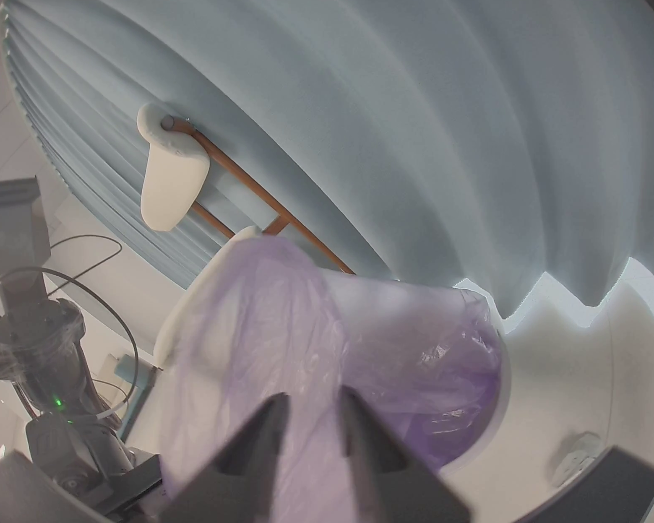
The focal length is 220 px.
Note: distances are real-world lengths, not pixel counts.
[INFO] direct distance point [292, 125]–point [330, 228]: 26.3 cm
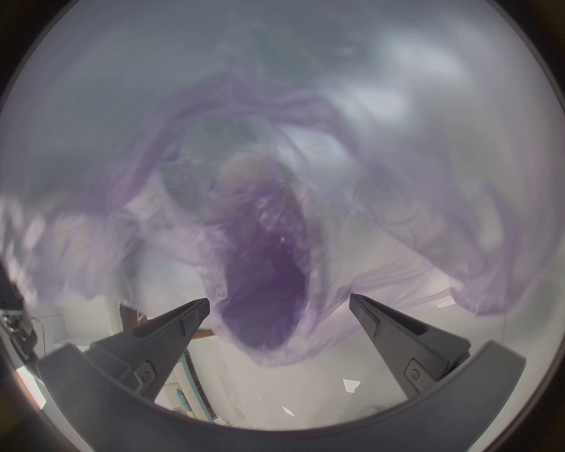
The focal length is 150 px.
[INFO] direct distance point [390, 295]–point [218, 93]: 48.6 cm
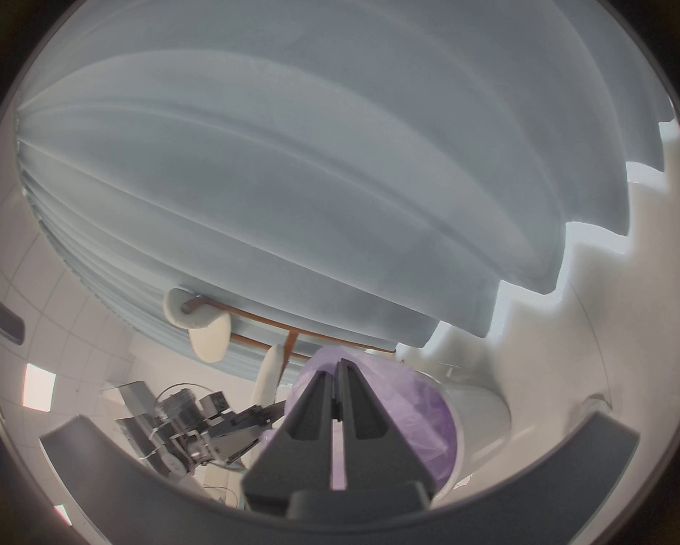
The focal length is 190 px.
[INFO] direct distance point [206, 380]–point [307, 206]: 364.9 cm
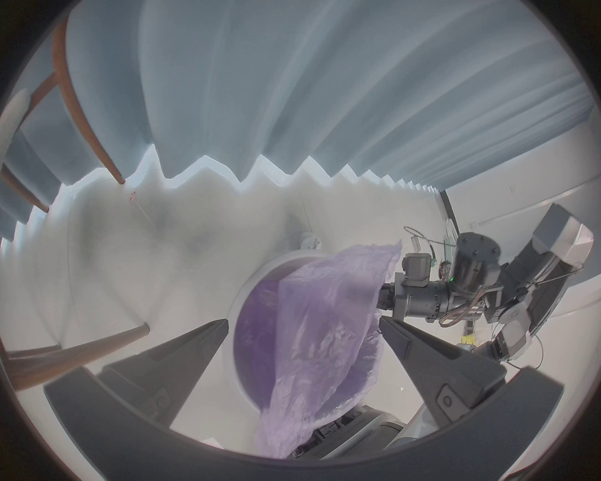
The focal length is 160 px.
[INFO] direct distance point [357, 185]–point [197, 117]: 72.9 cm
